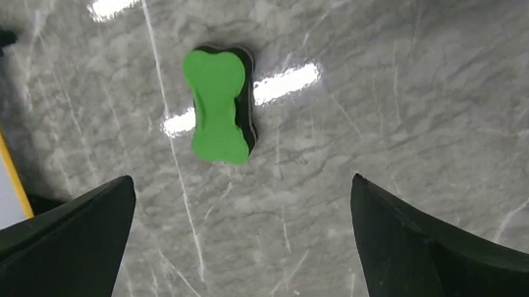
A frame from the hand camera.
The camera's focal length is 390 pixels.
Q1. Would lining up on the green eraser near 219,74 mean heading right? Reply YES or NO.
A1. NO

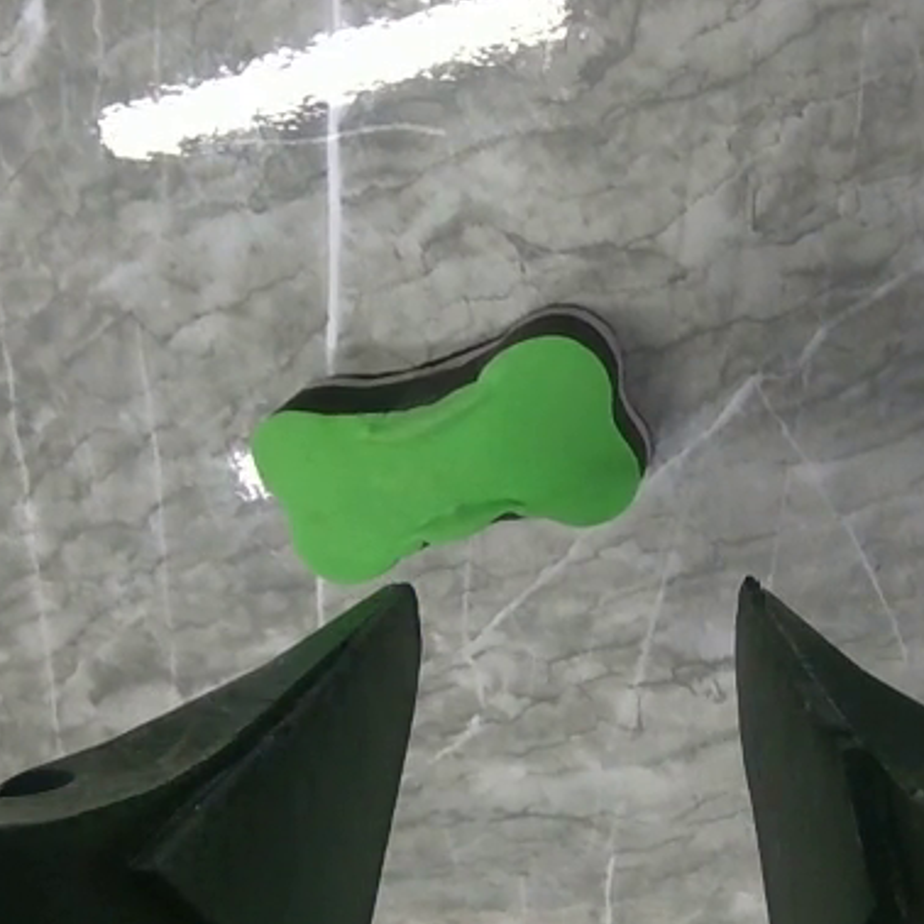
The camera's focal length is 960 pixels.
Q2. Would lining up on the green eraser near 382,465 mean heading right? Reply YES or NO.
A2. NO

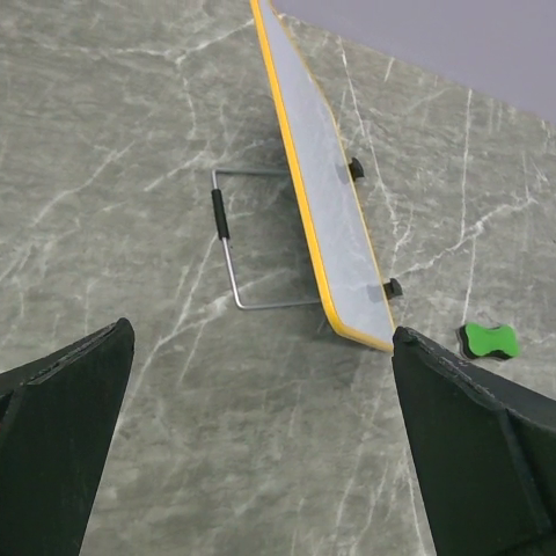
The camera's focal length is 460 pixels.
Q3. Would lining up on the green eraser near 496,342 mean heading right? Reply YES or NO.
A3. YES

